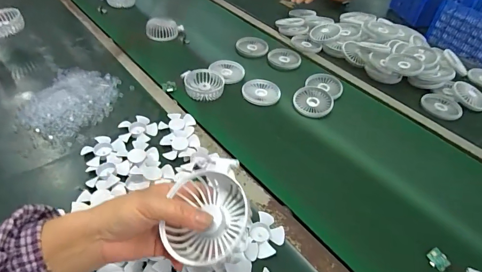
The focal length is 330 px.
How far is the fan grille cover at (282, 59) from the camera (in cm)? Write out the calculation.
Opposite edges: (267, 57), (301, 61)
Physical size ≈ 9.4 cm
Size in the image = √((301 - 267)² + (61 - 57)²) = 34 px
Distance from the camera = focal length × physical size / size in the image = 330 × 9.4 / 34 = 91.2 cm
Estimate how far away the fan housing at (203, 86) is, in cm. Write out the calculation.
Opposite edges: (183, 82), (225, 82)
Physical size ≈ 9.6 cm
Size in the image = 225 - 183 = 42 px
Distance from the camera = focal length × physical size / size in the image = 330 × 9.6 / 42 = 75.4 cm
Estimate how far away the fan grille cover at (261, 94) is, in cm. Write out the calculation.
Opposite edges: (241, 92), (281, 92)
Physical size ≈ 9.1 cm
Size in the image = 281 - 241 = 40 px
Distance from the camera = focal length × physical size / size in the image = 330 × 9.1 / 40 = 75.1 cm
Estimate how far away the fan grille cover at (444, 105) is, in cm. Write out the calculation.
Opposite edges: (420, 98), (462, 116)
Physical size ≈ 10.6 cm
Size in the image = √((462 - 420)² + (116 - 98)²) = 46 px
Distance from the camera = focal length × physical size / size in the image = 330 × 10.6 / 46 = 76.0 cm
